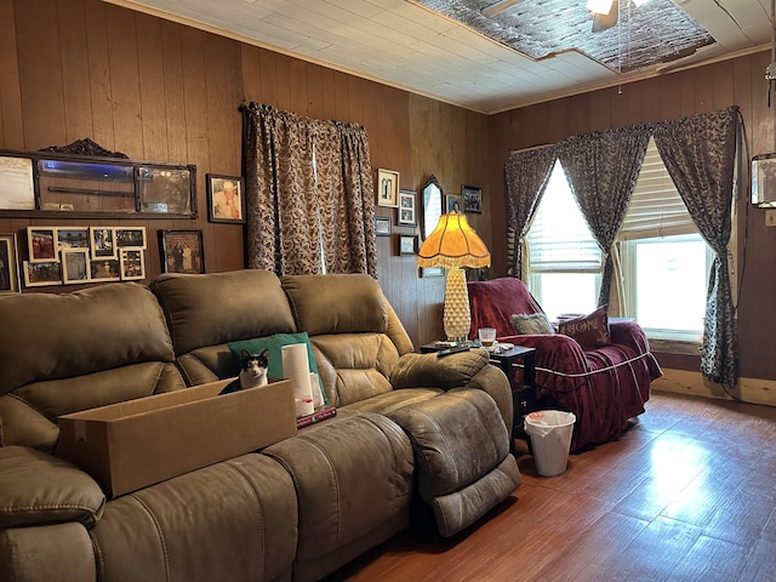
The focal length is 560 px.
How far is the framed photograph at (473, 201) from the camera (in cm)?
526.2
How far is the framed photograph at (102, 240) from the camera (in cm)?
287.3
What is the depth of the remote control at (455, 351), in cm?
286.9
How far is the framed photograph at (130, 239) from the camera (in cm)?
298.0
